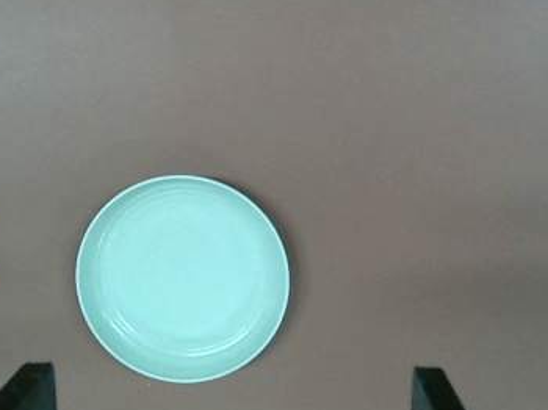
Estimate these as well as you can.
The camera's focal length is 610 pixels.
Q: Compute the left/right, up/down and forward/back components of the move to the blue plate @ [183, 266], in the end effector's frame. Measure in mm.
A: Measured from the fingertips in the tool frame, the blue plate @ [183, 266] lies 76 mm to the left, 89 mm down and 408 mm forward.
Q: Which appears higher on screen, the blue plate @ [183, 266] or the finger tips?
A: The blue plate @ [183, 266] is higher in the picture.
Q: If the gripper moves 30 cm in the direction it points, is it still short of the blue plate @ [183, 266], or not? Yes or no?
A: yes
